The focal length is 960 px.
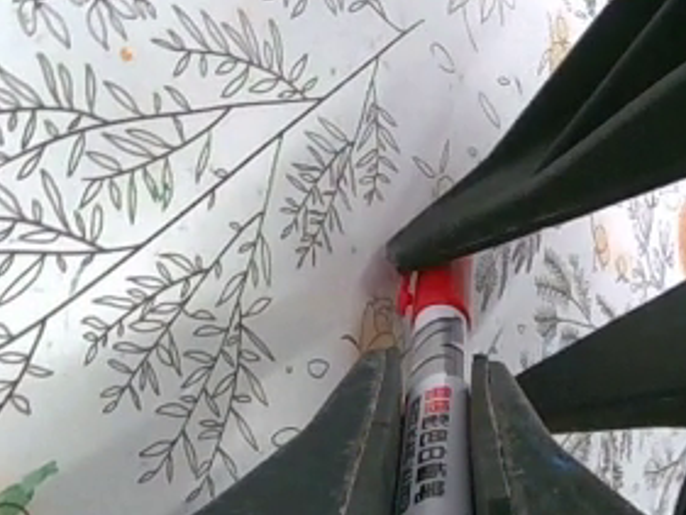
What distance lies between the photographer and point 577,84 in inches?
7.55

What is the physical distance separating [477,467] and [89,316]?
66 mm

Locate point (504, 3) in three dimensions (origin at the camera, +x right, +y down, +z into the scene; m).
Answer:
(0.045, -0.070, 0.262)

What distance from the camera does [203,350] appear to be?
0.520 feet

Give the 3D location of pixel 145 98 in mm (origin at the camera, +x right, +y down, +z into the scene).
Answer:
(-30, -25, 153)

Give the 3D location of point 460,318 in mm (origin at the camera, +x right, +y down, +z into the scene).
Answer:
(21, 11, 172)

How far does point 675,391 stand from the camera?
6.79 inches

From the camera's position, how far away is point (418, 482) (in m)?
0.12

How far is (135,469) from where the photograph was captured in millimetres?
145

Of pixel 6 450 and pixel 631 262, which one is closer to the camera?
pixel 6 450

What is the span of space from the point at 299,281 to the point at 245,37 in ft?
0.15

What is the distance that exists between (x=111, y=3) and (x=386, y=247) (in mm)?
75

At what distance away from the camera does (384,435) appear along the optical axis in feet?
0.37

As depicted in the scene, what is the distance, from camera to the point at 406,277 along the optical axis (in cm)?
19.8

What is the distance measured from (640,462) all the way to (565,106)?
0.17m

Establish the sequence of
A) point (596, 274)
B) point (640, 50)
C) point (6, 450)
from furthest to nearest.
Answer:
1. point (596, 274)
2. point (640, 50)
3. point (6, 450)

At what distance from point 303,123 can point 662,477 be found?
223 mm

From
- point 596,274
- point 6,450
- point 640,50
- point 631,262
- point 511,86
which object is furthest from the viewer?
point 631,262

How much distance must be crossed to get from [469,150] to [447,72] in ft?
0.07

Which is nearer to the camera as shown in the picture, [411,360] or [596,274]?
[411,360]

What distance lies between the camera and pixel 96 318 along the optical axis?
0.14 meters

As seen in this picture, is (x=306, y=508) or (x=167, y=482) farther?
(x=167, y=482)

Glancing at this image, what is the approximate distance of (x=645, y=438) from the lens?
327 mm
